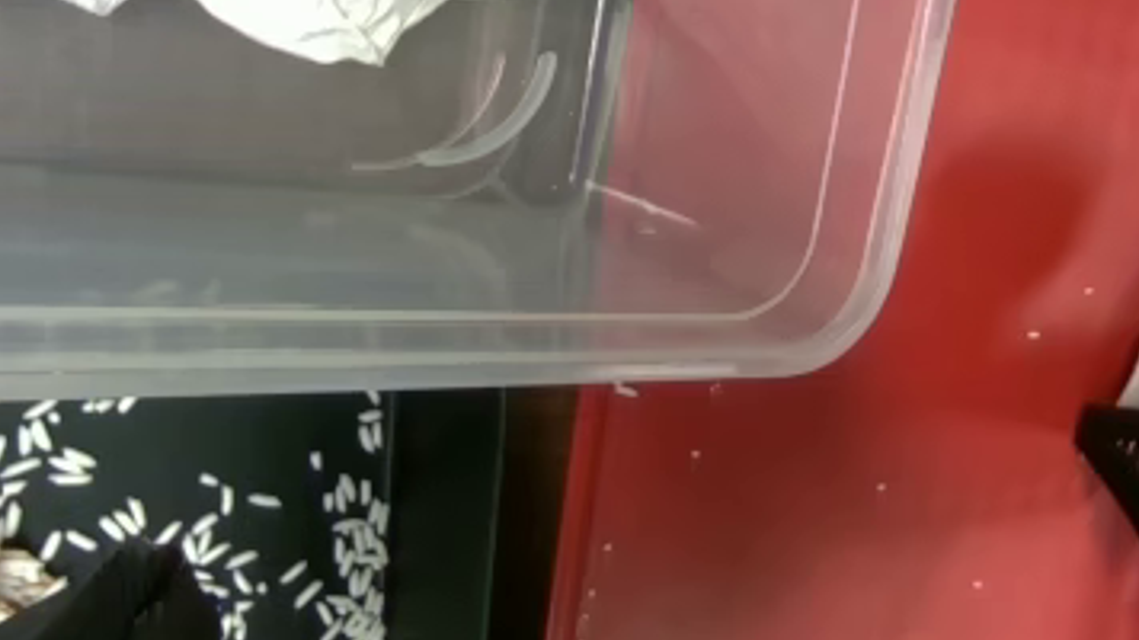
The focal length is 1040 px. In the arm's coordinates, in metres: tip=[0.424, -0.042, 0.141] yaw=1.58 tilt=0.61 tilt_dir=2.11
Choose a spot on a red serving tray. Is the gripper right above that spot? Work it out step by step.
Red serving tray: at (862, 603)
Spot straight below the gripper: (347, 289)
Offset right in the image: about 0.151 m
Offset up in the image: about -0.116 m
Image right, in the arm's axes = (cos(yaw), sin(yaw)) = (cos(1.58), sin(1.58)) = (-0.009, 1.000)
Image up, in the arm's axes = (-sin(yaw), cos(yaw)) = (-1.000, -0.009)
Move = offset right * image right + offset up * image up = 0.151 * (-0.009, 1.000) + (-0.116) * (-1.000, -0.009) = (0.115, 0.152) m
New position = tip + move = (0.424, -0.042) + (0.115, 0.152) = (0.539, 0.110) m
Distance to move = sqrt(0.115^2 + 0.152^2) = 0.191 m
Lined up (within 0.02 m)? 0.191 >= 0.02, so no
